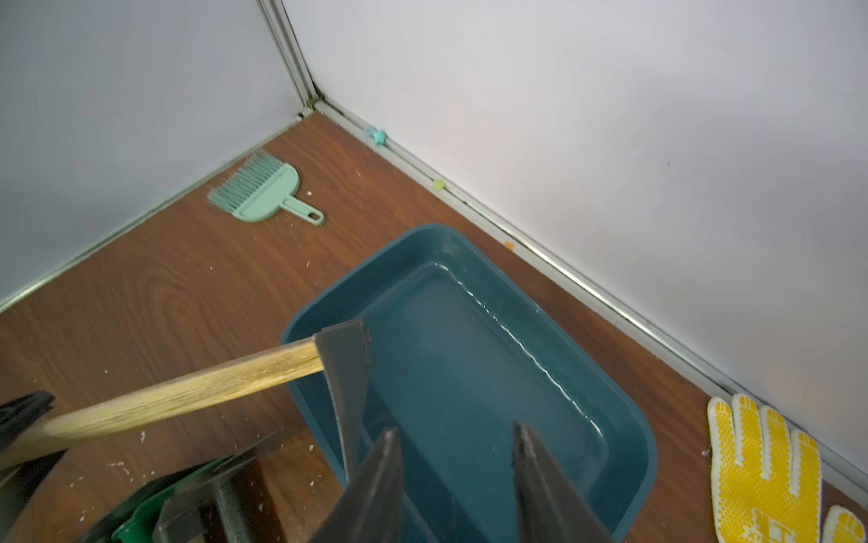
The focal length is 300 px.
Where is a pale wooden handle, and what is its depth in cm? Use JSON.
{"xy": [245, 376], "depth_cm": 20.3}
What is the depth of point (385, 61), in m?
0.433
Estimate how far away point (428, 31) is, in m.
0.348
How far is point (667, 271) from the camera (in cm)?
33.0
